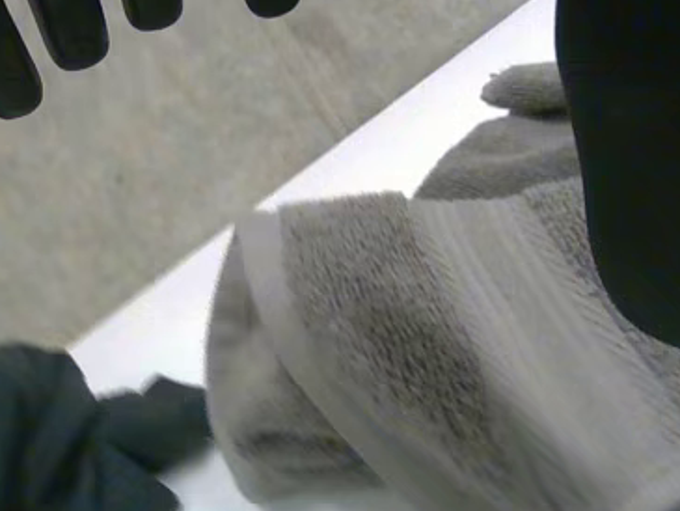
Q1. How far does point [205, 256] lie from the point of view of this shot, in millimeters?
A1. 678 mm

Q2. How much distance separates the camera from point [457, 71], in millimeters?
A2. 709 mm

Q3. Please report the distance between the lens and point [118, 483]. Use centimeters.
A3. 32.2 cm

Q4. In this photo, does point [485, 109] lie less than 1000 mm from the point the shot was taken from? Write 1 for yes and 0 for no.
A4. 1

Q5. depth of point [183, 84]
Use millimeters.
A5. 679 mm

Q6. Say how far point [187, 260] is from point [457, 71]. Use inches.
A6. 12.5 in

